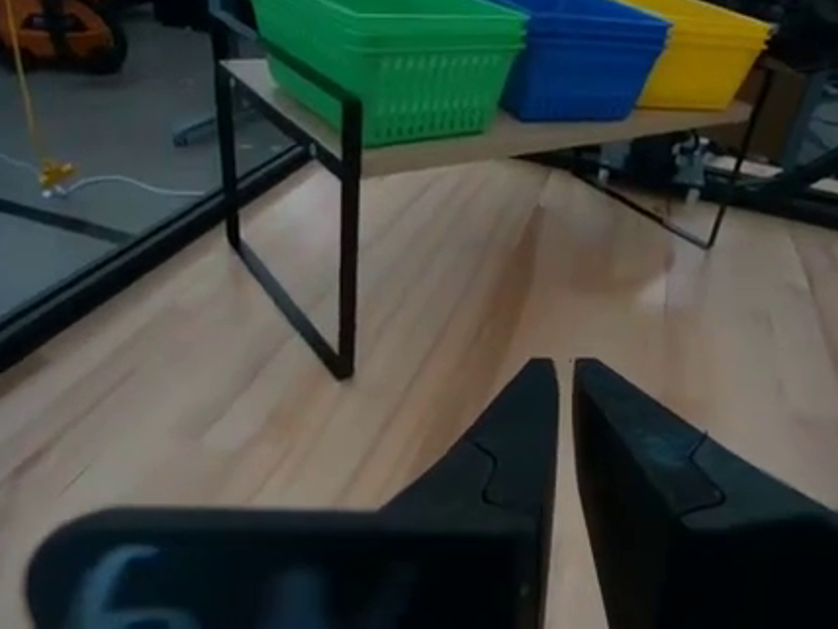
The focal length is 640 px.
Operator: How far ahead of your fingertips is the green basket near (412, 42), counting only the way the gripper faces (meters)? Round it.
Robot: 0.25 meters
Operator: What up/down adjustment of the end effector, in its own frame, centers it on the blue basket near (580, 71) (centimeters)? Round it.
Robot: up by 4 centimeters
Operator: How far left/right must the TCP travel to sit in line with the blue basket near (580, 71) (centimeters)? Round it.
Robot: right by 3 centimeters
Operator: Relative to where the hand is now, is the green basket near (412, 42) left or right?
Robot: left
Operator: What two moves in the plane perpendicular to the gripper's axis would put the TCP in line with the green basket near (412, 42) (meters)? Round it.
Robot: left by 0.06 meters and up by 0.06 meters
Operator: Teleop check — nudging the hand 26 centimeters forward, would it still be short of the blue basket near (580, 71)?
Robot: yes
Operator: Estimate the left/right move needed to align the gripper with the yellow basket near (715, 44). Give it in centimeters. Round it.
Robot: right by 14 centimeters
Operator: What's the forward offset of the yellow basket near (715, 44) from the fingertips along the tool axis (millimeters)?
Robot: 412 millimeters
